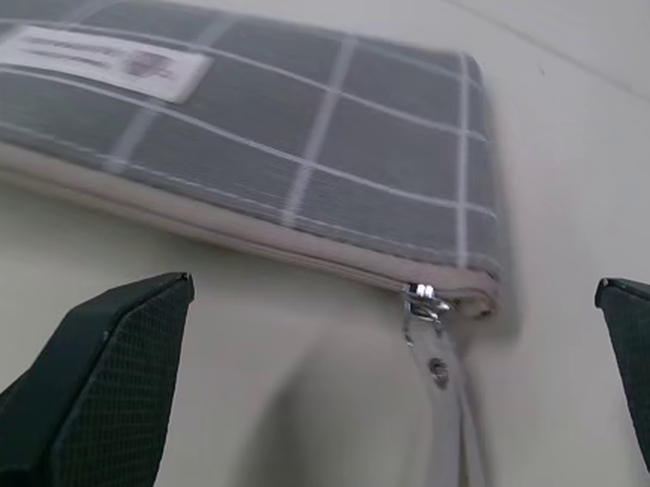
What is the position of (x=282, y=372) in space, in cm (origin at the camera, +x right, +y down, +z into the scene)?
(-0.9, 2.8, 12.7)

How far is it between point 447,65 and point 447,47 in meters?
0.035

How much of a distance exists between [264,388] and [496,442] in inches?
1.94

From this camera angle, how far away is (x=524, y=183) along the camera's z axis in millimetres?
182

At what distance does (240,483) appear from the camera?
111 millimetres

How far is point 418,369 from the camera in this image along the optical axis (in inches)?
5.14

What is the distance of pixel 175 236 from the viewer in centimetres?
14.9

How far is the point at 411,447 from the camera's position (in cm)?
11.9

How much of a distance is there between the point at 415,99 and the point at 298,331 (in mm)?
96

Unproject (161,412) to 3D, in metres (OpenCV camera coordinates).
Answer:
(-0.024, 0.025, 0.086)

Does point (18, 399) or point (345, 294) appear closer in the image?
point (18, 399)

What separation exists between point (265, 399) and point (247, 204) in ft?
0.144

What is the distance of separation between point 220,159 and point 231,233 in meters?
0.021

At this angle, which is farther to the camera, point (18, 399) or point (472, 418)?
point (472, 418)

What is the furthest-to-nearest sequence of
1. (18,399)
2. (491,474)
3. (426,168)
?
(426,168), (491,474), (18,399)

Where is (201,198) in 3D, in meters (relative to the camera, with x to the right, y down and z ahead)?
(-0.028, -0.010, 0.135)

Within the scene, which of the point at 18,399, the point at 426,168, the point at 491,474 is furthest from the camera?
the point at 426,168

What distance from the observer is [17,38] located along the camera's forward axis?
17.5cm

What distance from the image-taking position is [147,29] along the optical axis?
0.613 ft

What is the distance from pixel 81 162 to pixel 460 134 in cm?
10.9

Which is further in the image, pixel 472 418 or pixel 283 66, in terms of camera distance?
pixel 283 66

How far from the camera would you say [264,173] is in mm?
146

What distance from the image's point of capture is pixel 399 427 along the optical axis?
12.2cm
